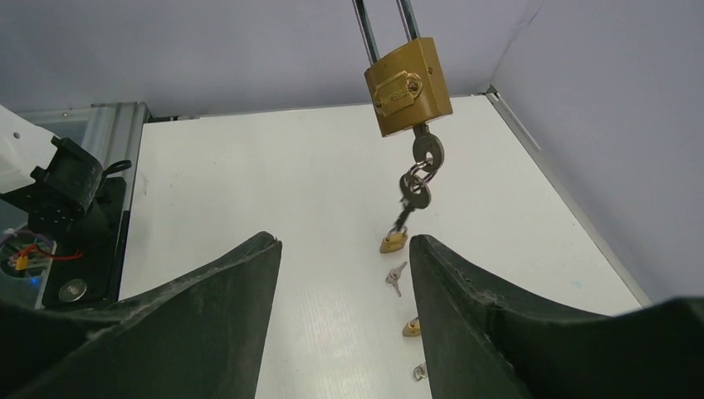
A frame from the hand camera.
end effector to the key @ (394, 273) axial - 16.0 centimetres
lateral correction for the small brass padlock @ (394, 240) - right
left/right shift for the key @ (394, 273) - 6.6 centimetres right
